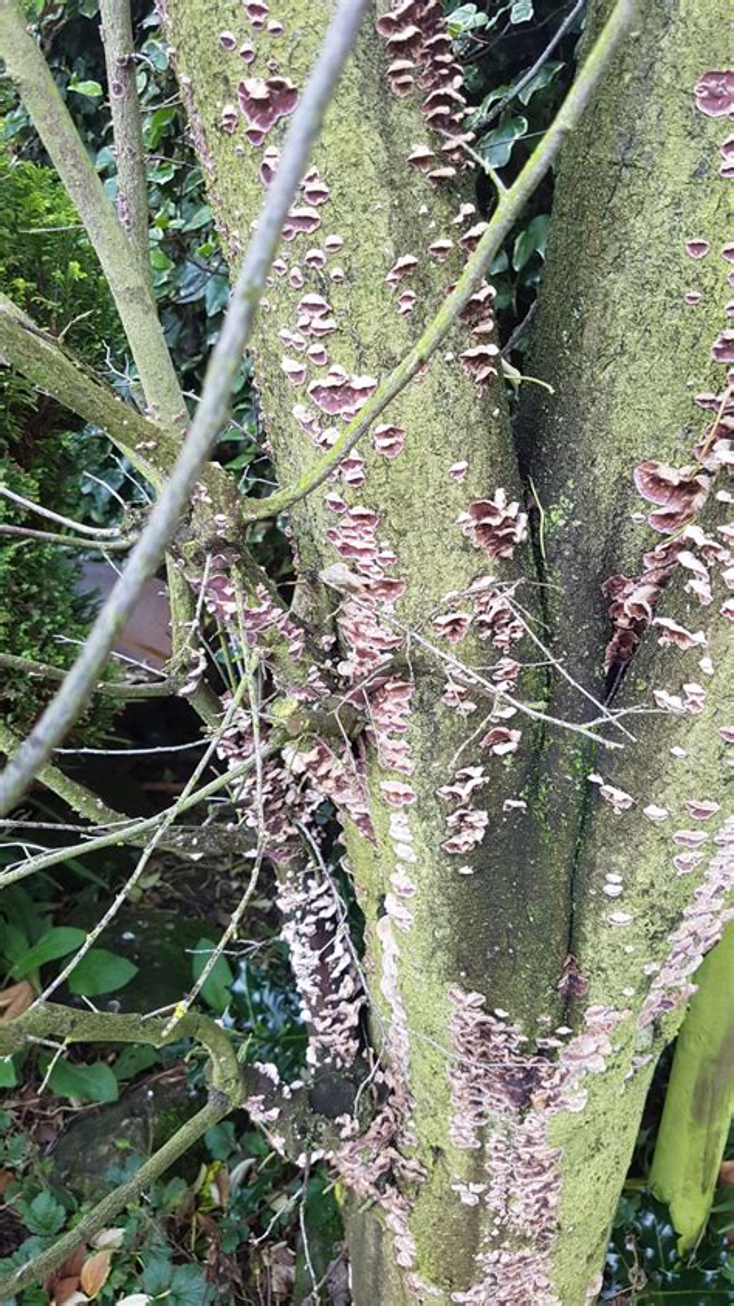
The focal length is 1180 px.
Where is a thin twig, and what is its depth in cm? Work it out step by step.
Location: (146, 855)
Opposite edges: (31, 1007), (242, 685)
Size in pixels = √((242 − 31)² + (1007 − 685)²) = 385 px
Physical size ≈ 25.0 cm
Depth = focal length × physical size ÷ size in pixels = 1180 × 25.0 ÷ 385 = 76.6 cm
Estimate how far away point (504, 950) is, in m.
0.94
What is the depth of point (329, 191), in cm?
73.4
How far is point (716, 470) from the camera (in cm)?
77.1
